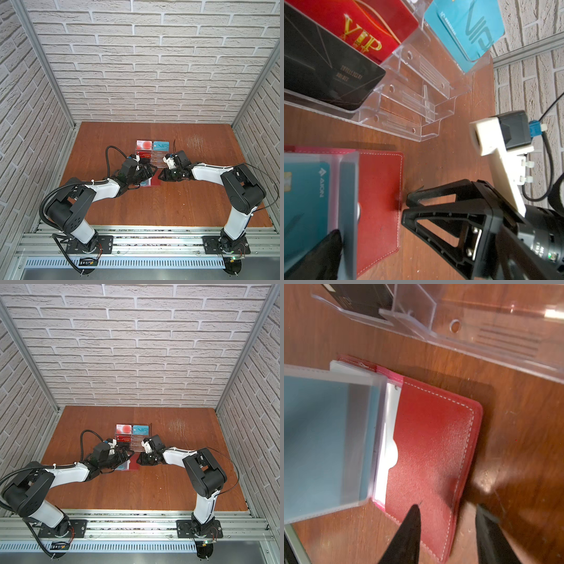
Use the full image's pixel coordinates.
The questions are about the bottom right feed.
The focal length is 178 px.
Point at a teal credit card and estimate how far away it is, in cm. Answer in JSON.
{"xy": [315, 437], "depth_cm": 10.6}
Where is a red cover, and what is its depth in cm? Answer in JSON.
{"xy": [432, 445], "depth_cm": 10.6}
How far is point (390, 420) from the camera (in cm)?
12.7
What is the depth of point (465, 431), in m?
0.094
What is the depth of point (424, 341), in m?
0.116
